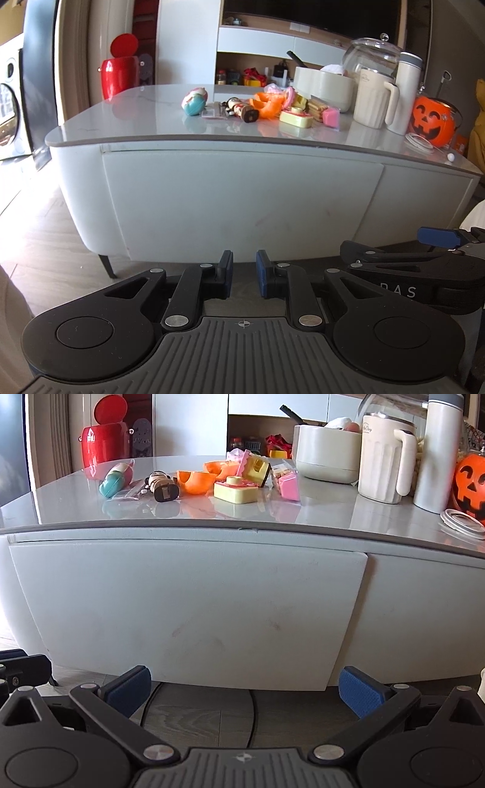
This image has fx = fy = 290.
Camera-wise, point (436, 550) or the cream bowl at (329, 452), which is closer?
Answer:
point (436, 550)
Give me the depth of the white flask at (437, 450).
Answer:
38.0 cm
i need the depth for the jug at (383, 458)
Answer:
38.1 cm
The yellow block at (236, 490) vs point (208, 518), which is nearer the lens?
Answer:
point (208, 518)
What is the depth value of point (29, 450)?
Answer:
114.9 cm
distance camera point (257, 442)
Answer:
175.9 cm
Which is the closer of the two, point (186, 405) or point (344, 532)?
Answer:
point (344, 532)
